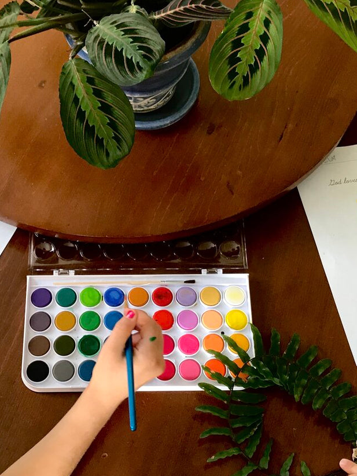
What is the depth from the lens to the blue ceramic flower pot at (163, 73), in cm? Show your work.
Opposite edges: (208, 22), (135, 111)
Physical size parallel to the image plane ≈ 14.8 cm
Apparent size = √((208 - 135)² + (111 - 22)²) = 115 px
Focal length ≈ 560 px
Distance = focal length × physical size / apparent size = 560 × 14.8 / 115 = 72.1 cm
